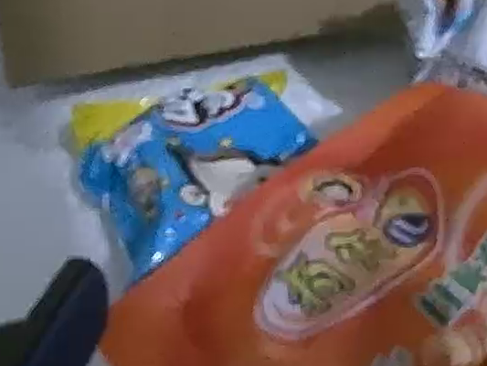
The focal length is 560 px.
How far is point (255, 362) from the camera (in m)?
0.128
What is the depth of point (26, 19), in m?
0.216
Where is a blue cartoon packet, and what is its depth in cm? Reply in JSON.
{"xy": [183, 158], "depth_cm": 19.0}
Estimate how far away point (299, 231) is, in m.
0.162
